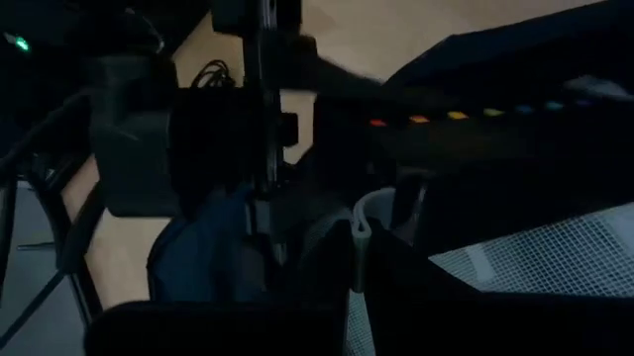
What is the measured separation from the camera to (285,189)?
0.182 metres

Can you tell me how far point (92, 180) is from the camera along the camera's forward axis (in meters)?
0.533

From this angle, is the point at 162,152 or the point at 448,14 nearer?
the point at 162,152

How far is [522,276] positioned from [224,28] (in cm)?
26.0

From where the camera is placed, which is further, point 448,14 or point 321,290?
point 448,14

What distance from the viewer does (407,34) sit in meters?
0.350

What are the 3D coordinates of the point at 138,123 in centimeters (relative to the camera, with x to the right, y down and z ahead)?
(-7.4, -2.4, 13.0)

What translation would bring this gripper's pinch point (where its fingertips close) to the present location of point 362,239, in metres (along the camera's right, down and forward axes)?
(0.002, -0.002, -0.018)

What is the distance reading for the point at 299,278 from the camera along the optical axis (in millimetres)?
66

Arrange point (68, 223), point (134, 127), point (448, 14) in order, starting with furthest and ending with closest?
point (68, 223) → point (448, 14) → point (134, 127)

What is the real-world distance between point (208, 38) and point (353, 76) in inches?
15.61

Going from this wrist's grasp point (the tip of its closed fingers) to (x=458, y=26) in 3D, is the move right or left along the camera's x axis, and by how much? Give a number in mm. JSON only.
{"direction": "right", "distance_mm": 134}

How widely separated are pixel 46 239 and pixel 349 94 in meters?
0.617

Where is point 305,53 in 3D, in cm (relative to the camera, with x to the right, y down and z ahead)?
(-0.7, -6.5, 16.2)

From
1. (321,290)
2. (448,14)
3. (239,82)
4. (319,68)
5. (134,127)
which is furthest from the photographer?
(239,82)

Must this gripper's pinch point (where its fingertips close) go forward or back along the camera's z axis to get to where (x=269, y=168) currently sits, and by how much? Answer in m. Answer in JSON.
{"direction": "forward", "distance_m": 0.074}

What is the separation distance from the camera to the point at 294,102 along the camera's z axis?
0.389 metres

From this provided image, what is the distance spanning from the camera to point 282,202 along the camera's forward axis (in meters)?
0.180

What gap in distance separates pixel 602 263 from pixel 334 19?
35.4 centimetres

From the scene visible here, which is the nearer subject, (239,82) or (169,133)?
(169,133)

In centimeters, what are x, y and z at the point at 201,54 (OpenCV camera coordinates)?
(-17.6, -18.8, 47.5)

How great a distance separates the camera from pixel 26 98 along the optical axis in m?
0.137

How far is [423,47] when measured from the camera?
0.341 m

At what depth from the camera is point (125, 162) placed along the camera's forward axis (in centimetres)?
13.4

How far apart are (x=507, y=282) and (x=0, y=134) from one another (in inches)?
12.42

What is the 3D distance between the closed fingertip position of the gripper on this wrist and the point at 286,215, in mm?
78
